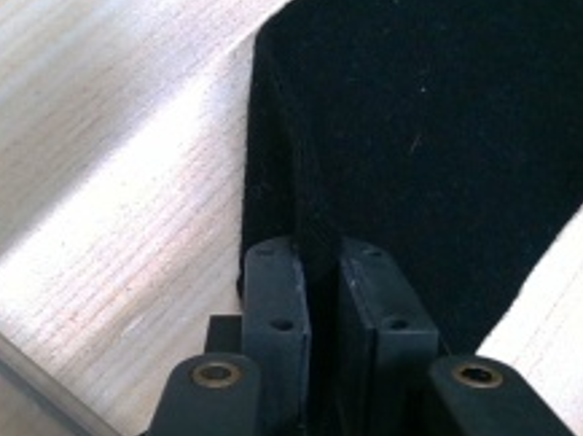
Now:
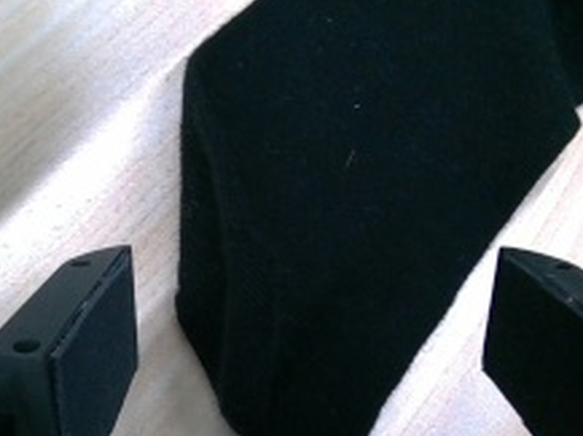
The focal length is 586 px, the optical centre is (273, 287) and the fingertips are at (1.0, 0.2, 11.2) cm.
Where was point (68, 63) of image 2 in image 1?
[135, 38]
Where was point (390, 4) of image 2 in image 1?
out of view
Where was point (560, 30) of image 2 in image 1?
out of view
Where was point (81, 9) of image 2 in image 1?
out of view
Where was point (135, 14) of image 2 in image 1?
out of view
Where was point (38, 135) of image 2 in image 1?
[105, 111]
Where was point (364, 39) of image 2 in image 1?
[431, 20]
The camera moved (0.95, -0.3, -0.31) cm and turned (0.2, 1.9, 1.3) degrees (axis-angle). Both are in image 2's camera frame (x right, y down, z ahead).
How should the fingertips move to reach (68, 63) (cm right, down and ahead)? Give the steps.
Same point in image 1: (135, 38)
Lens distortion: small
With the camera's turn undone = (135, 38) rotated by (-0.2, -1.9, -1.3) degrees = (109, 42)
Shift in x = 109 − 68 = 41 px
Pixels from centre = 109 − 273 = -164 px
Depth = (focal length × move right − pixels from centre × move ahead) ÷ shift = (586 × 0.95 − (-164) × (-0.31)) ÷ 41 = (556.7 − 50.84) ÷ 41 = 505.86 ÷ 41 = 12.3 cm
Right of the camera = (x − centre x) × depth ÷ focal length = (68 − 273) × 12.3 ÷ 586 = -4.3 cm
Down from the camera = (y − centre y) × depth ÷ focal length = (63 − 287) × 12.3 ÷ 586 = -4.7 cm
From the fingertips = (right, down, depth) − fingertips = (-4.3, -4.7, 12.3) − (1.0, 0.2, 11.2) = (-5.3, -4.9, 1.1) cm
Between the fingers? no
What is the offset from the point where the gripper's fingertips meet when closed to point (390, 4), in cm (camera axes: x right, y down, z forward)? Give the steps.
Same point in image 1: out of view, so can't triangulate
Depth ≈ 14.7 cm
Right of the camera = (x − centre x) × depth ÷ focal length = (390 − 273) × 14.7 ÷ 586 = 2.9 cm
Down from the camera = (y − centre y) × depth ÷ focal length = (4 − 287) × 14.7 ÷ 586 = -7.1 cm
From the fingertips = (right, down, depth) − fingertips = (2.9, -7.1, 14.7) − (1.0, 0.2, 11.2) = (1.9, -7.3, 3.5) cm
Between the fingers? no
